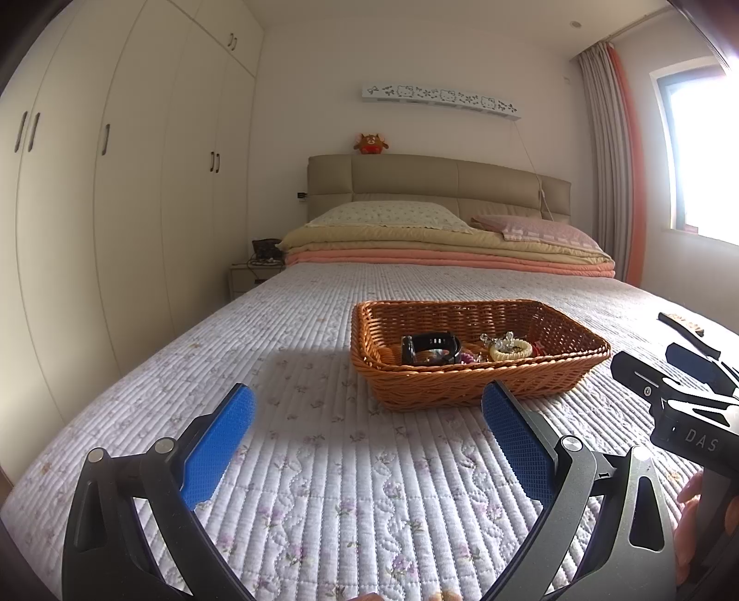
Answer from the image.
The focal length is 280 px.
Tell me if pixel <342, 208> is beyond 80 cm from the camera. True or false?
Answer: true
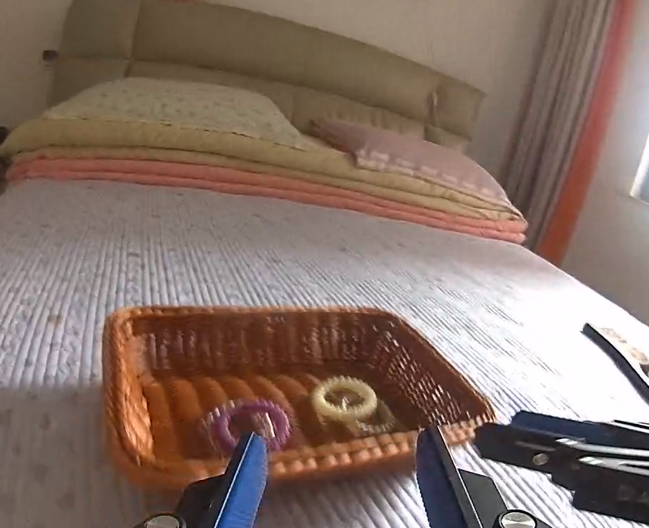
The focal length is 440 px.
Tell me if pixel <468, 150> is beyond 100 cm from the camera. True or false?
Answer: true
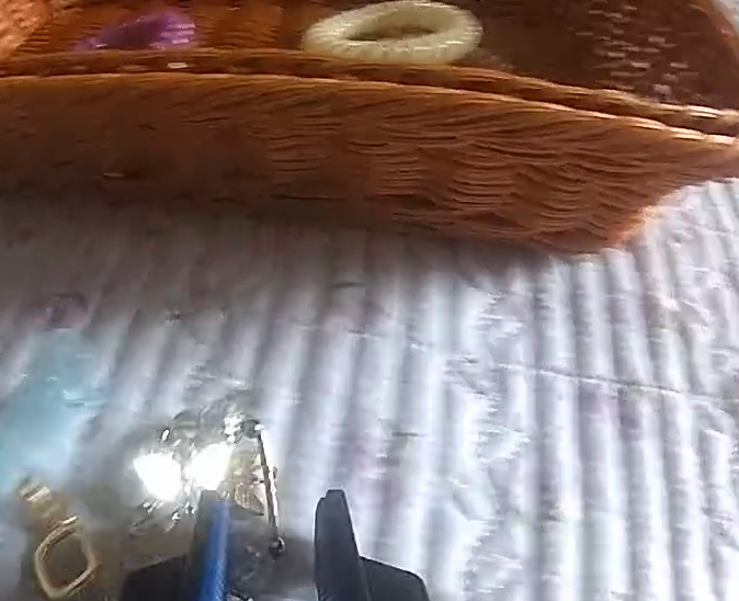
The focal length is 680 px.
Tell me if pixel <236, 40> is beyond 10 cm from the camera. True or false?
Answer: true
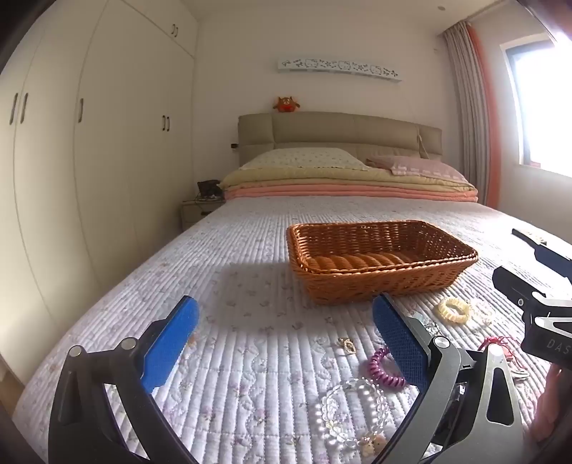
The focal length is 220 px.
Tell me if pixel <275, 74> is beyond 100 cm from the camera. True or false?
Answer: true
